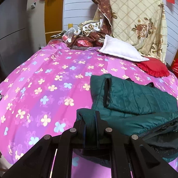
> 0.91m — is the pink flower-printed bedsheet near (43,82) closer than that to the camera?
Yep
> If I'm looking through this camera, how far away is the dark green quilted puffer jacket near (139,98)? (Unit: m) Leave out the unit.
0.248
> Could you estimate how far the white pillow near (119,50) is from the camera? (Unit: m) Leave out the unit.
0.613
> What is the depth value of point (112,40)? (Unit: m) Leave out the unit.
0.707
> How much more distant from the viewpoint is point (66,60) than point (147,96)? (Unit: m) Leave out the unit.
0.302
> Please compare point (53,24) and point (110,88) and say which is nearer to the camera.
point (110,88)
